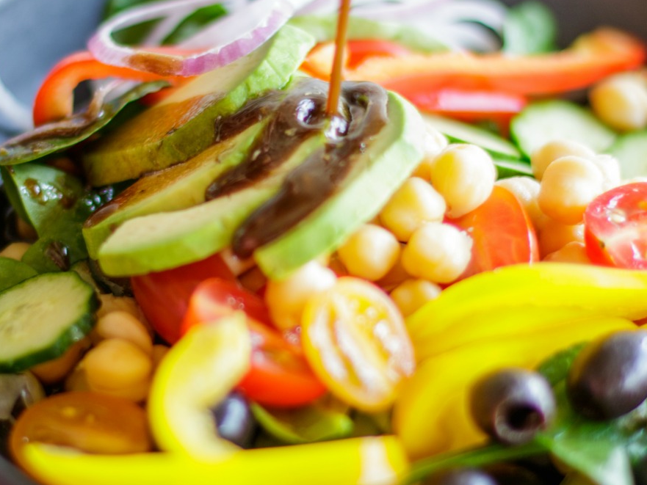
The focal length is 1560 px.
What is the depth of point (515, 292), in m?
0.335
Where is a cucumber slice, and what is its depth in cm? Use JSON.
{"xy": [27, 325], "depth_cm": 34.8}
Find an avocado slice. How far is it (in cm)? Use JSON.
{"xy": [194, 113], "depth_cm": 37.0}
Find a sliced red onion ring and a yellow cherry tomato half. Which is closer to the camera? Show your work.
Sliced red onion ring: at (219, 34), depth ≈ 40.8 cm
Yellow cherry tomato half: at (82, 425), depth ≈ 33.3 cm
Compare the depths: 33.3 < 40.8
Closer: yellow cherry tomato half
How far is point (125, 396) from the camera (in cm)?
34.2
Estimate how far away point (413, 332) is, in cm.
34.2
